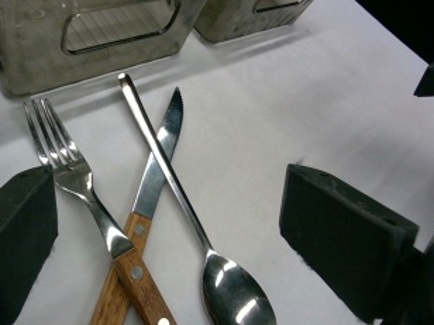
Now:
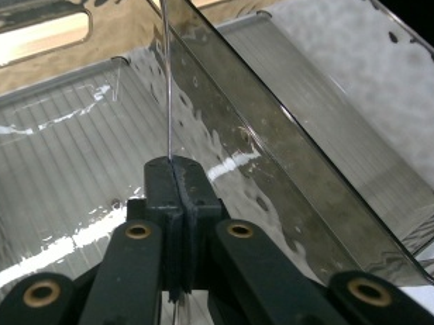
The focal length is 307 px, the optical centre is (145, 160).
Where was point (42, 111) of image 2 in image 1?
out of view
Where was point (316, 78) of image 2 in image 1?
out of view
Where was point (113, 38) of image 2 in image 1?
out of view
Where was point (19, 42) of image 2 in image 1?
out of view
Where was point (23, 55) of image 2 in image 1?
out of view
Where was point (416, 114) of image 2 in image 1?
out of view
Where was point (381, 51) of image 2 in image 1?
out of view
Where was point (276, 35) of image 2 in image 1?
out of view
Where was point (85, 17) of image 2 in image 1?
out of view
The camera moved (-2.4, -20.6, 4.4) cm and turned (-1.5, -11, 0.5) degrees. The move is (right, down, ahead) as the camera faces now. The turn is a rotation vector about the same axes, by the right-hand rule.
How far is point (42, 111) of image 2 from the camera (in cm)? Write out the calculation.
In image 1: out of view, so can't triangulate
Depth ≈ 25.1 cm
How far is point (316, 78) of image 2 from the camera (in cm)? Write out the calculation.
In image 1: out of view, so can't triangulate
Depth ≈ 30.7 cm
